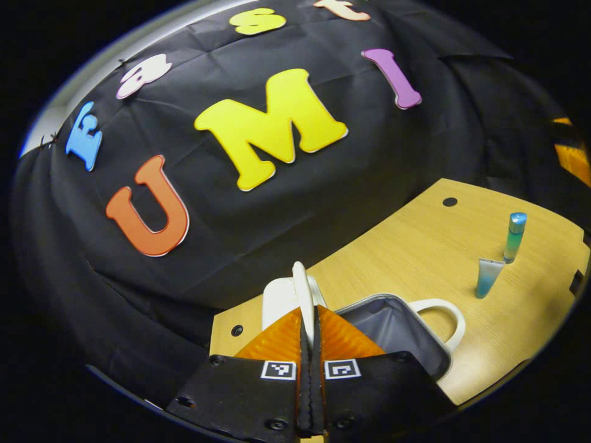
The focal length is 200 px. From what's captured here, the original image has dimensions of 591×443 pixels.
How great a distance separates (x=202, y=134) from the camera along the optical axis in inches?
17.53

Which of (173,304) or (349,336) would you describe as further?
(173,304)

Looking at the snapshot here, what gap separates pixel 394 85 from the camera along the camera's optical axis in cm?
43.9

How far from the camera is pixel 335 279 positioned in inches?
19.94

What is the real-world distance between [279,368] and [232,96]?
24.02 inches

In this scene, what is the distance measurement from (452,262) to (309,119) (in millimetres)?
554

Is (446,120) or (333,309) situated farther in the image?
(446,120)

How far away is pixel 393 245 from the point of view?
496mm

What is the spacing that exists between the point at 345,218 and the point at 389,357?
54.2 cm

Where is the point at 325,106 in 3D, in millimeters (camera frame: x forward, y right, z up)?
(459, 76, 372)

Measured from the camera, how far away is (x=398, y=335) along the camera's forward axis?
0.25 m

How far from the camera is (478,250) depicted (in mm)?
302

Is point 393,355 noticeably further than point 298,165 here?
No

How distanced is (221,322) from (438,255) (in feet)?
2.28

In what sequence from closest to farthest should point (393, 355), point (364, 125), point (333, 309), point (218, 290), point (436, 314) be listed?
point (393, 355), point (436, 314), point (333, 309), point (364, 125), point (218, 290)

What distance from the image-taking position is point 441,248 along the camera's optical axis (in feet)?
1.27

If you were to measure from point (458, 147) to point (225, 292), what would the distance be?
110.3cm

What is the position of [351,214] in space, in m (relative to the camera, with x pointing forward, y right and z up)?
(0.582, 0.173, 0.025)

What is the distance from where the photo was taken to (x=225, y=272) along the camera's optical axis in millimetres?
568

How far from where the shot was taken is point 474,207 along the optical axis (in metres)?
0.40

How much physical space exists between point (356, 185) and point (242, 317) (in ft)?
1.91

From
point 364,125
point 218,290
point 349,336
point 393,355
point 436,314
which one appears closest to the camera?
point 393,355

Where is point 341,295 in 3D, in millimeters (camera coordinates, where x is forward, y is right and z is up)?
(447, 112, -210)
